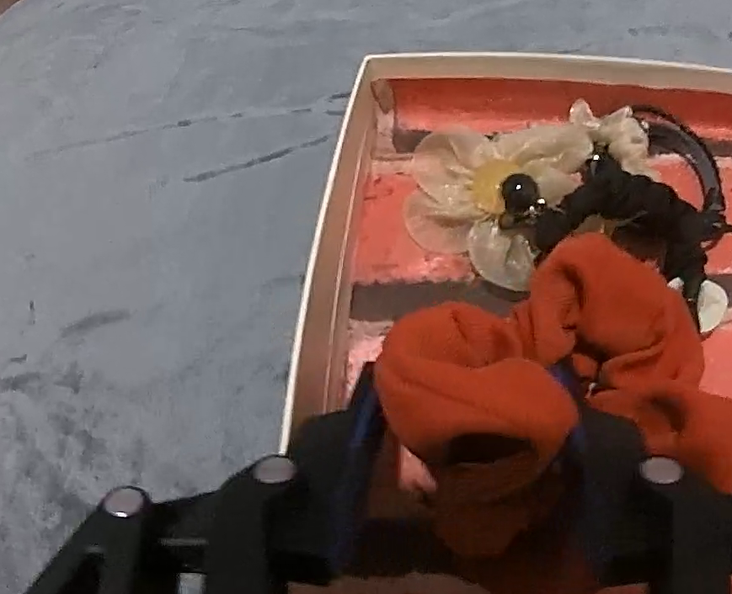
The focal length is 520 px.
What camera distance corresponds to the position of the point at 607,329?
110 millimetres

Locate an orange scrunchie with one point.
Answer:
(547, 357)

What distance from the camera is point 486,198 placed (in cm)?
16.3

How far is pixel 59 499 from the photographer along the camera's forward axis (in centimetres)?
14.4

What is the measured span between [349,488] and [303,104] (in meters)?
0.209

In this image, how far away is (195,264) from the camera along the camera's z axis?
19.3cm

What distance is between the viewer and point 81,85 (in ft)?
0.992

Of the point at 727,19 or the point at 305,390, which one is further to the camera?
the point at 727,19

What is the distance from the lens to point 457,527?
0.325ft

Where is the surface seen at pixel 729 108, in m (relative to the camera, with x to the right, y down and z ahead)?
(0.172, -0.088, 0.191)

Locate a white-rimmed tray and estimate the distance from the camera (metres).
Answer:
(328, 223), 0.153 metres

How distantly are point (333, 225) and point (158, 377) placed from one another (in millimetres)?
80

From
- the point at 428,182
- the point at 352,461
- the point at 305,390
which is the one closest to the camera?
the point at 352,461

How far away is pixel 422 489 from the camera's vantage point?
0.133 m

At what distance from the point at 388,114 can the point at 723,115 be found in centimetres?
16.3

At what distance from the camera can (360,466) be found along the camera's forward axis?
8.8 cm

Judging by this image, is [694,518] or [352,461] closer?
[694,518]

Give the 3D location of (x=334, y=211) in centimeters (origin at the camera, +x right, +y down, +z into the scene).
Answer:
(-1.0, -2.6, 15.9)

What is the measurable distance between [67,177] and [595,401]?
0.265m
